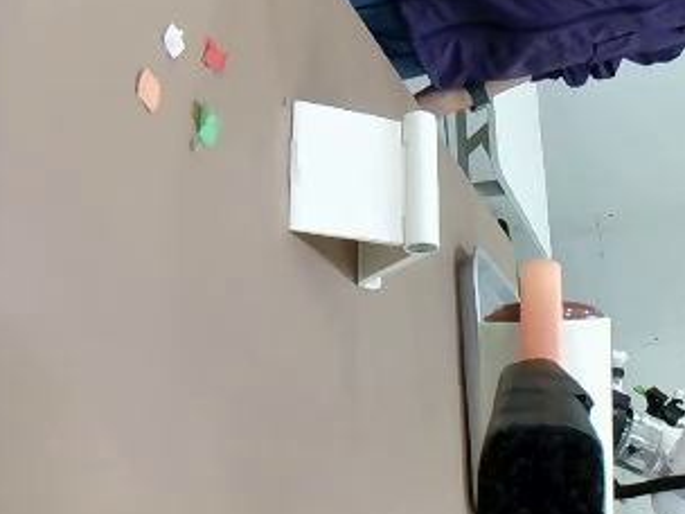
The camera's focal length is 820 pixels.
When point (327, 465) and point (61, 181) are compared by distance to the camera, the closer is point (61, 181).
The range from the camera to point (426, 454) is 79.2cm.
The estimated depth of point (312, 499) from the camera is 54.3cm.
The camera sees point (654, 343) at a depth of 392.8cm.
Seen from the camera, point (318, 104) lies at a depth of 60.7cm.
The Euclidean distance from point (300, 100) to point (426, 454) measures 37.8cm.
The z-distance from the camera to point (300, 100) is 61.4cm.
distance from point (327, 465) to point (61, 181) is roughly 31.0cm
